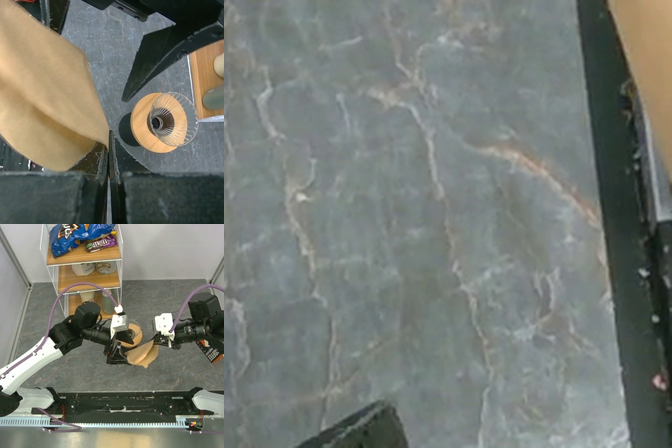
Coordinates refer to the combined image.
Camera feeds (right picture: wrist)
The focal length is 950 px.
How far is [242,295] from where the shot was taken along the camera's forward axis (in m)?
0.487

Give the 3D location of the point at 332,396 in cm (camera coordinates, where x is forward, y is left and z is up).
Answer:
(46.3, 5.1, -8.1)

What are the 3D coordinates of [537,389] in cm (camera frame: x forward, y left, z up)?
(46.3, -4.3, -8.1)

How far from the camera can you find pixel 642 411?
1.512 feet

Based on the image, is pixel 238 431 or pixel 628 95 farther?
pixel 628 95

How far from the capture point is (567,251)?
0.497 metres

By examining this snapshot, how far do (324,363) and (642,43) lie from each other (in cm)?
37.5

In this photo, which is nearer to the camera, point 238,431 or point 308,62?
point 238,431

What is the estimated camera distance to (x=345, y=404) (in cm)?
46.1

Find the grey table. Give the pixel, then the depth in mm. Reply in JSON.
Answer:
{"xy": [290, 170], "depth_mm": 519}

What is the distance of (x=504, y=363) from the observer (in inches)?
18.50

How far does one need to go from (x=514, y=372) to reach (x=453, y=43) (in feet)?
0.647

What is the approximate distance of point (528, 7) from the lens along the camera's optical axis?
56.9 cm

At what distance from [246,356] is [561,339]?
147mm

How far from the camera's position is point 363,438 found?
0.435ft

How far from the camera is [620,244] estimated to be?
1.657 feet

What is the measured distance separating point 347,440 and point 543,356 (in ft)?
1.148
